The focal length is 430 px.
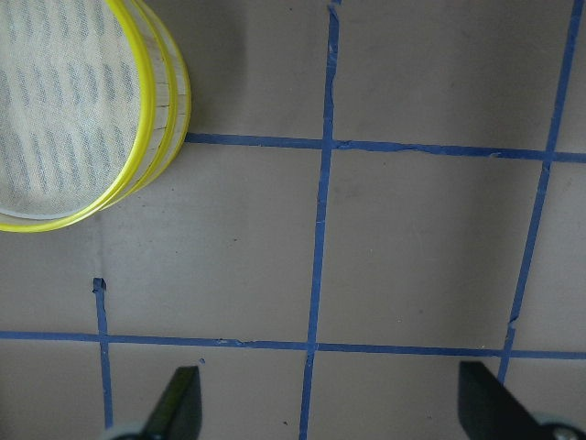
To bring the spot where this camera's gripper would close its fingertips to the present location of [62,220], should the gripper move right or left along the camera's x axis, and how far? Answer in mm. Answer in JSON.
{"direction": "left", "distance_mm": 194}

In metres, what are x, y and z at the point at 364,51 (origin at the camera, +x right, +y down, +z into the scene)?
(0.069, -0.165, 0.418)

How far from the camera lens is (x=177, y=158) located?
443 mm

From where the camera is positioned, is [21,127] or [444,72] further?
[444,72]

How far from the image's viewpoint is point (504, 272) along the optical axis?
48.2 centimetres

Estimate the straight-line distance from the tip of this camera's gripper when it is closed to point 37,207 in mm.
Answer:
299

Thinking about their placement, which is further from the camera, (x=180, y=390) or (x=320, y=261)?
(x=320, y=261)

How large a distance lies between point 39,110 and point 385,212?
33.7cm

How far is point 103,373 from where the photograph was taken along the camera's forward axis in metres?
0.51

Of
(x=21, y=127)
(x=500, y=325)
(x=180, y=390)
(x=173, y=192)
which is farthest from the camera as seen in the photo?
(x=500, y=325)

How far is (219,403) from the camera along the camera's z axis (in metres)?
0.52

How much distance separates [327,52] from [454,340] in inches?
13.99

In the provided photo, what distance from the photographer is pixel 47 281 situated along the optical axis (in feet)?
1.57

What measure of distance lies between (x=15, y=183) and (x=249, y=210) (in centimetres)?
21.3

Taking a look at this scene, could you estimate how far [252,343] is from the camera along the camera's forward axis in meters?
0.50

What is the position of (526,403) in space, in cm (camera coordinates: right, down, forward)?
(28.9, 23.0, 53.0)

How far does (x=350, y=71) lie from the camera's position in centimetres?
42.3

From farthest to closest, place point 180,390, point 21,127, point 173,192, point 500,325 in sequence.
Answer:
point 500,325
point 173,192
point 21,127
point 180,390

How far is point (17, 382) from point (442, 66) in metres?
0.60

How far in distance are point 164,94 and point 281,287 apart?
24.5cm

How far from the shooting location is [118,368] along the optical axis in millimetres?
510

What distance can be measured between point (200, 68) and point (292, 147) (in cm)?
11.9

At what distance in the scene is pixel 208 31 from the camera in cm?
41.1

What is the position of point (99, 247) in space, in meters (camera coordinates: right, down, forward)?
(-0.215, 0.030, 0.469)

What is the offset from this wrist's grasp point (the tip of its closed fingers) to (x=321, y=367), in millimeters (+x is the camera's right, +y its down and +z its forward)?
(21, 119, 352)

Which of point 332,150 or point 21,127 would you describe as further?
point 332,150

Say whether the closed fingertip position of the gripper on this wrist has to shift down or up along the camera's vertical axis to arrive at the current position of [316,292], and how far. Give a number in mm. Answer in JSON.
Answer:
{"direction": "down", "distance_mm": 25}
